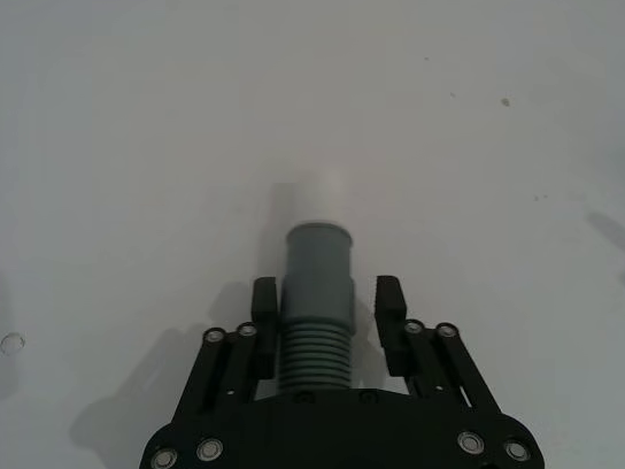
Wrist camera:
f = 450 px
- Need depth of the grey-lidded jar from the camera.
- I can't find the grey-lidded jar in this picture.
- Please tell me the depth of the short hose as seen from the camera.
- It's 0.166 meters away.
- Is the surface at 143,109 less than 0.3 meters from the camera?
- yes
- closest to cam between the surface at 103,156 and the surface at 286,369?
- The surface at 286,369 is nearer.
